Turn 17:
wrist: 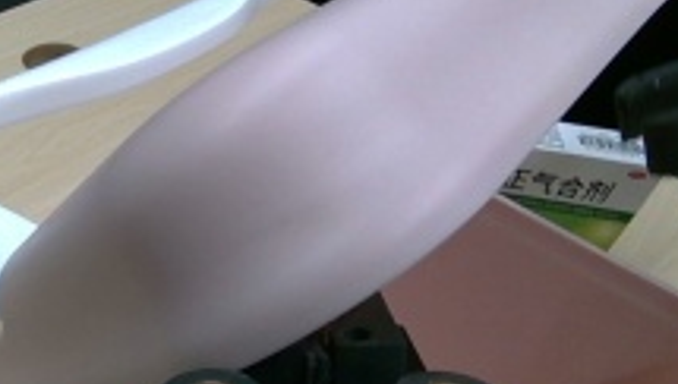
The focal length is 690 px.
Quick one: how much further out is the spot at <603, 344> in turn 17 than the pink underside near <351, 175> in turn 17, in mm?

Around 223 millimeters

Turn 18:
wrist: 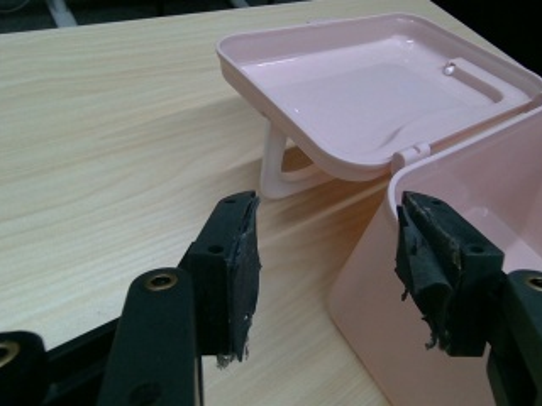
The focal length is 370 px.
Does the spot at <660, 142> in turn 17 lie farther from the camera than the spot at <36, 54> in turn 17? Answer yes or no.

No

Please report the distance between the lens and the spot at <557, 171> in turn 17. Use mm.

Around 406 millimeters

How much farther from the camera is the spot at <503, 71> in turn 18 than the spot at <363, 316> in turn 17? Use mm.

194 millimeters

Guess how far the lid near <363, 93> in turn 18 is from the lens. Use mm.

Around 274 millimeters

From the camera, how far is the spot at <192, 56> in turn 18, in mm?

Around 417 millimeters

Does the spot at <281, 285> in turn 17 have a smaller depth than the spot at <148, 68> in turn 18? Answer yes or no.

Yes

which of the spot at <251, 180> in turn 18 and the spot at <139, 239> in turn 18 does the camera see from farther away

The spot at <251, 180> in turn 18

